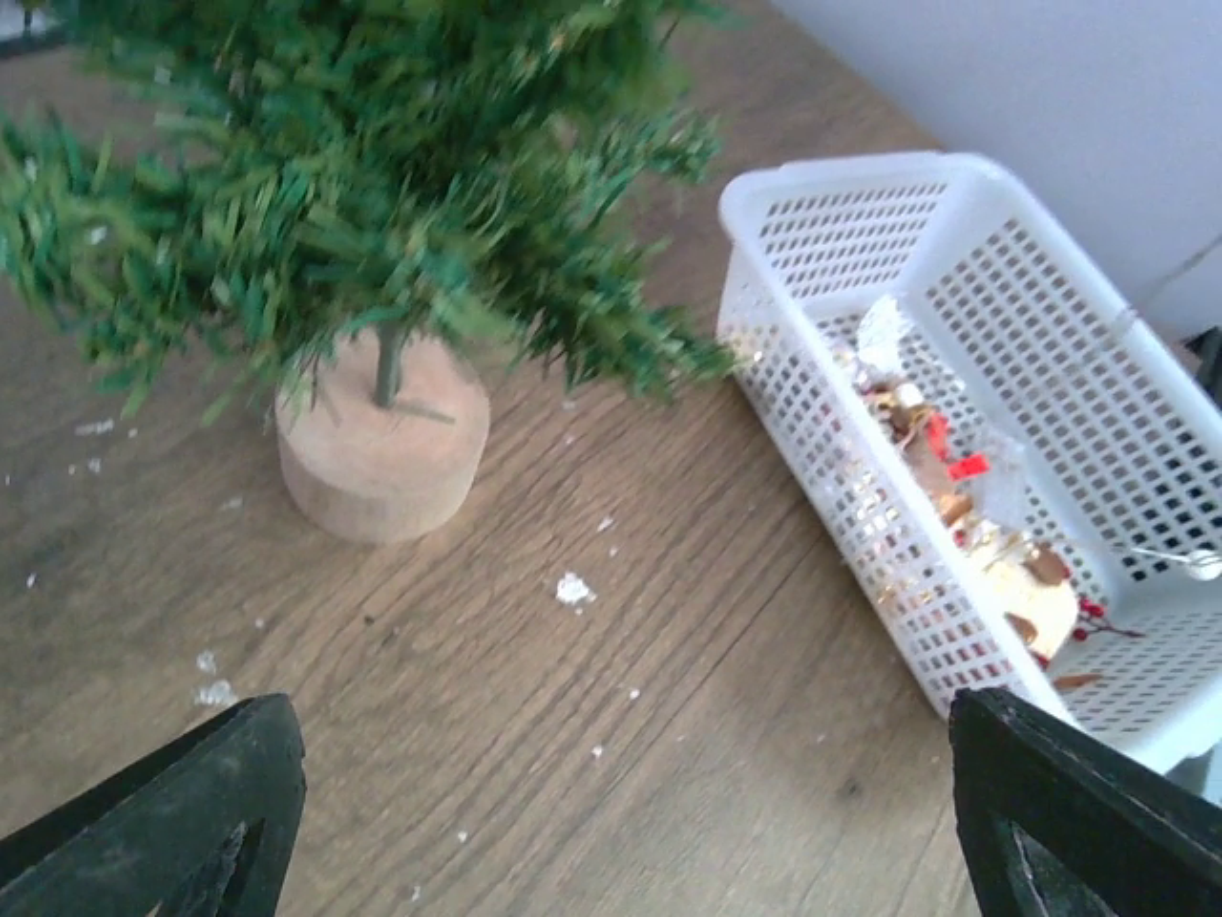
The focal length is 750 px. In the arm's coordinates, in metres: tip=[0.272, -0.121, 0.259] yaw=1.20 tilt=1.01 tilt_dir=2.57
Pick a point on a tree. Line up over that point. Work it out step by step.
Tree: at (401, 167)
Going straight down, the gripper lands at: (438, 858)
Gap right in the image ≈ -0.042 m
Gap up in the image ≈ 0.111 m
Image right, in the arm's axes = (cos(yaw), sin(yaw)) = (cos(1.20), sin(1.20)) = (0.362, 0.932)
Image up, in the arm's axes = (-sin(yaw), cos(yaw)) = (-0.932, 0.362)
Move = gap right · image right + gap up · image up = -0.042 · (0.362, 0.932) + 0.111 · (-0.932, 0.362) = (-0.119, 0.001) m
Target = tip + move = (0.272, -0.121) + (-0.119, 0.001) = (0.153, -0.120) m
Distance to move = √((-0.119)² + 0.001²) = 0.119 m
Already lined up (within 0.02 m)? 0.119 ≥ 0.02, so no
